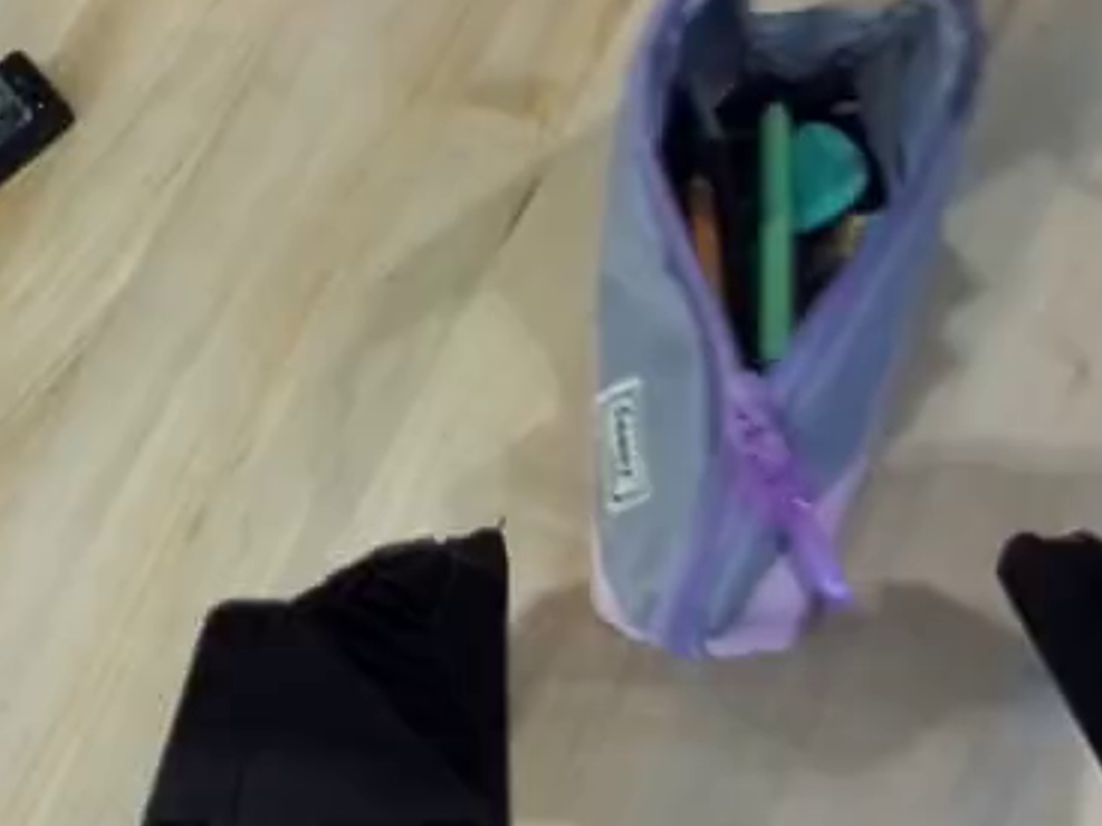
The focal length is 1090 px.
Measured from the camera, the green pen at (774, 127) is 15.0 inches away.
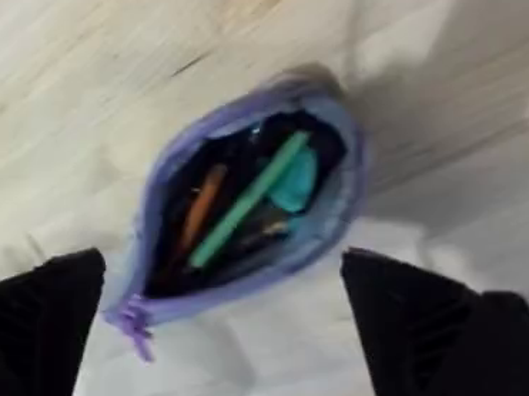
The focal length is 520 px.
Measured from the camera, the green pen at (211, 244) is 13.5 inches away.
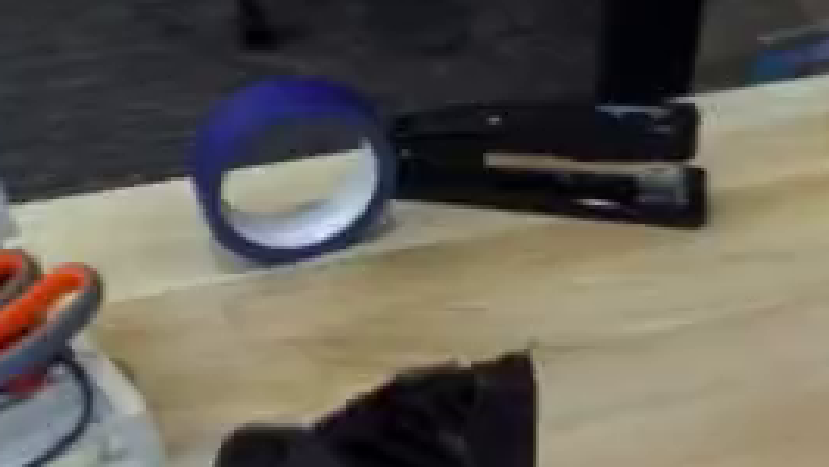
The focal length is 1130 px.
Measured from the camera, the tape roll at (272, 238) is 22.7 inches away.
